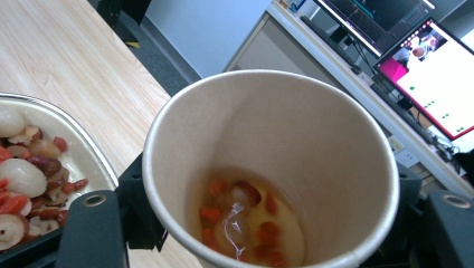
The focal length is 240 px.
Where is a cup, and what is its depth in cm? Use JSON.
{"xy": [268, 124], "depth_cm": 11.5}
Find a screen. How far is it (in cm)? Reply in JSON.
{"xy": [442, 73], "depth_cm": 128.3}
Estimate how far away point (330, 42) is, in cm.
146.9
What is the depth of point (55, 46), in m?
0.387
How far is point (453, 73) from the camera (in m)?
1.257
